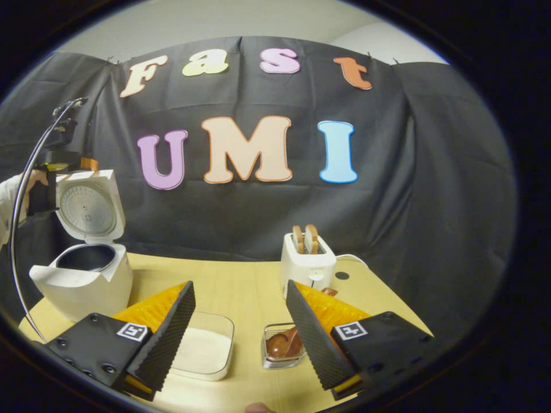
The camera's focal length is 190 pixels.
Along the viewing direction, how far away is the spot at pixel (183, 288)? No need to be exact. Around 4 in.
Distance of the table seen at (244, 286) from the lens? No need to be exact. Around 21 in.
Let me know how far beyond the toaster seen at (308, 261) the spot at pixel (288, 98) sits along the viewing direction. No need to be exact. Around 11 in.
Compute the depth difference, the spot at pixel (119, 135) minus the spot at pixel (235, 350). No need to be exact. Around 12 in.
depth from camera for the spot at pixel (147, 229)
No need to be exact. Around 29 in.
